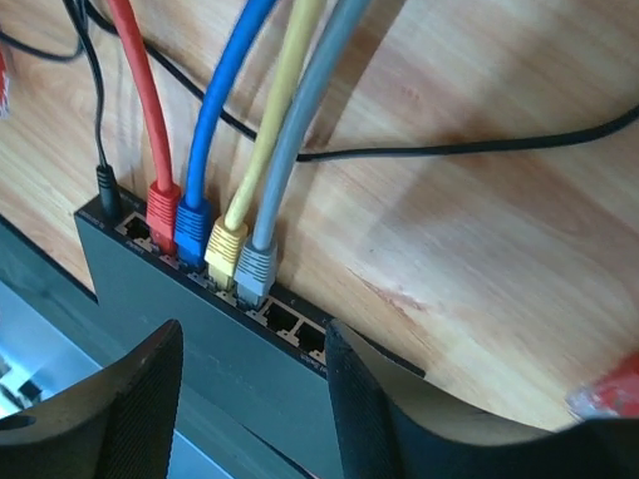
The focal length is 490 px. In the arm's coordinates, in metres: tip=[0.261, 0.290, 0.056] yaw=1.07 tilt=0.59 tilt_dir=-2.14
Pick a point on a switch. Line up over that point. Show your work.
Switch: at (209, 350)
Where the gripper would land: (319, 249)
Error right in the picture ~ -0.038 m
Error up in the picture ~ -0.070 m
Picture right, in the arm's axes = (cos(yaw), sin(yaw)) = (cos(1.07), sin(1.07)) = (0.480, 0.877)
Picture up, in the arm's axes = (-sin(yaw), cos(yaw)) = (-0.877, 0.480)
Move = error right * picture right + error up * picture up = -0.038 * (0.480, 0.877) + (-0.070) * (-0.877, 0.480) = (0.043, -0.067) m
Goal = tip + move = (0.261, 0.290) + (0.043, -0.067) = (0.304, 0.223) m
Length of the move = sqrt(0.043**2 + (-0.067)**2) = 0.080 m
Lined up to begin with (within 0.02 m)? 0.080 >= 0.02, so no
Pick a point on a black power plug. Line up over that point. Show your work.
Black power plug: at (107, 189)
Where the gripper would land: (319, 249)
Error right in the picture ~ -0.089 m
Error up in the picture ~ -0.003 m
Picture right, in the arm's axes = (cos(yaw), sin(yaw)) = (cos(1.07), sin(1.07)) = (0.480, 0.877)
Picture up, in the arm's axes = (-sin(yaw), cos(yaw)) = (-0.877, 0.480)
Move = error right * picture right + error up * picture up = -0.089 * (0.480, 0.877) + (-0.003) * (-0.877, 0.480) = (-0.040, -0.079) m
Goal = tip + move = (0.261, 0.290) + (-0.040, -0.079) = (0.221, 0.211) m
Length of the move = sqrt((-0.040)**2 + (-0.079)**2) = 0.089 m
Lined up to begin with (within 0.02 m)? 0.089 >= 0.02, so no
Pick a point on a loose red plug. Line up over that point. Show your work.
Loose red plug: at (628, 384)
Where the gripper would land: (319, 249)
Error right in the picture ~ 0.095 m
Error up in the picture ~ 0.010 m (measured parallel to the ground, though from here the point appears below the landing spot)
Picture right, in the arm's axes = (cos(yaw), sin(yaw)) = (cos(1.07), sin(1.07)) = (0.480, 0.877)
Picture up, in the arm's axes = (-sin(yaw), cos(yaw)) = (-0.877, 0.480)
Move = error right * picture right + error up * picture up = 0.095 * (0.480, 0.877) + 0.010 * (-0.877, 0.480) = (0.037, 0.088) m
Goal = tip + move = (0.261, 0.290) + (0.037, 0.088) = (0.298, 0.378) m
Length of the move = sqrt(0.037**2 + 0.088**2) = 0.095 m
Lined up to begin with (within 0.02 m)? 0.095 >= 0.02, so no
